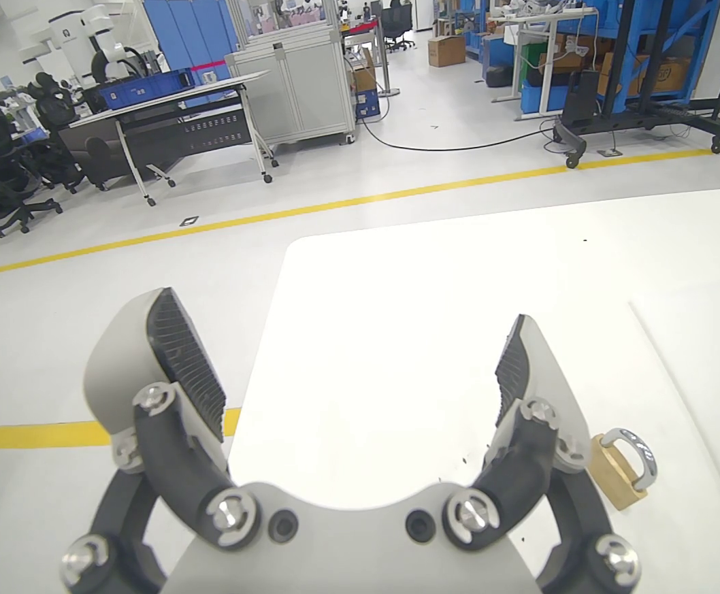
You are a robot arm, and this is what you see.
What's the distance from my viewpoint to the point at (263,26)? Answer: Its depth is about 255.6 cm.
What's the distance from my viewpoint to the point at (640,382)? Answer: Its depth is about 27.5 cm.
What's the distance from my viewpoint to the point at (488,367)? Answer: Its depth is about 31.3 cm.
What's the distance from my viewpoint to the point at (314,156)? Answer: Its depth is about 286.4 cm.
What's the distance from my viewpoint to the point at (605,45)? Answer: Its depth is about 208.6 cm.
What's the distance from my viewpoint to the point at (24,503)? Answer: Its depth is about 100.0 cm.
